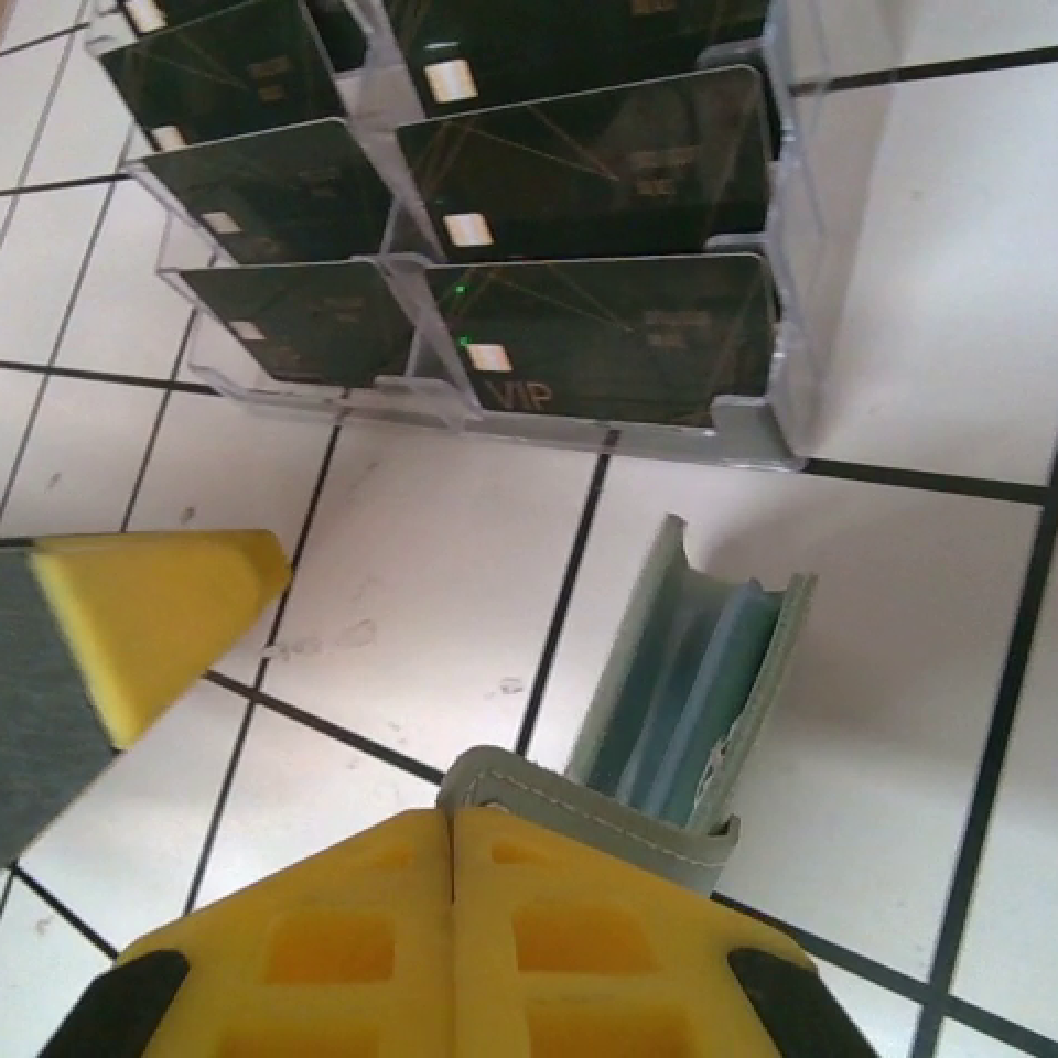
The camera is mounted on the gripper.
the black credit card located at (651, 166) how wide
approx. 3.4 cm
